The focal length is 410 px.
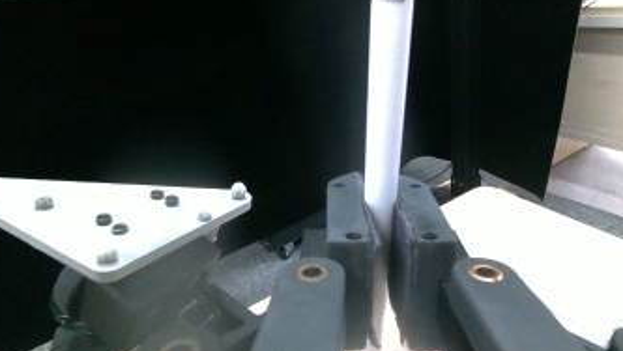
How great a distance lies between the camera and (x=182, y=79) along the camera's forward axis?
3.644 feet

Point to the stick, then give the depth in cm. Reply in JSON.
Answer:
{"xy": [388, 99], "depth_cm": 8.3}

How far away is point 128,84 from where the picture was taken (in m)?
1.045

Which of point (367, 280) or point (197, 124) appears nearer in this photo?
point (367, 280)

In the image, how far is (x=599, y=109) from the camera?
141.2 centimetres

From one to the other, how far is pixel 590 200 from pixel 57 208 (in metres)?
1.881

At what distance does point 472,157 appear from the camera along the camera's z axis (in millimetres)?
1587

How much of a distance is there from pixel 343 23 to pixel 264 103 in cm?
37.4

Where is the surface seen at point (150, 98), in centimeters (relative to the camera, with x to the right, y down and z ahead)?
(-41.5, -20.1, 108.4)

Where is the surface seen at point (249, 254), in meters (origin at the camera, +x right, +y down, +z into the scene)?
(-0.222, 0.291, 1.498)

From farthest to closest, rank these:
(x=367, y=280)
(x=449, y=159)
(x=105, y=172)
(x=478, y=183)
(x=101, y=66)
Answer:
(x=449, y=159) → (x=478, y=183) → (x=105, y=172) → (x=101, y=66) → (x=367, y=280)

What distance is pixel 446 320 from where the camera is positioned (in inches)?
2.94

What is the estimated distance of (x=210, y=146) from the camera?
1223 millimetres

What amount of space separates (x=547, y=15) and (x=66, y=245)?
134.5 centimetres

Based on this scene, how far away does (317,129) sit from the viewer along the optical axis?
141.3cm

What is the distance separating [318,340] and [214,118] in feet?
3.912

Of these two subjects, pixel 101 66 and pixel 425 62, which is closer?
pixel 101 66

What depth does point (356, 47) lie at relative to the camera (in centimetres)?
138.5
